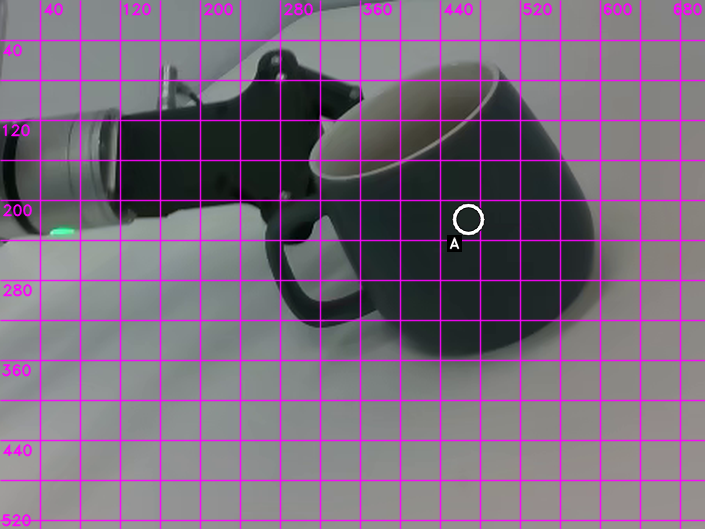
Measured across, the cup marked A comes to 131 mm.
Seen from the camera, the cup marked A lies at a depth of 340 mm.
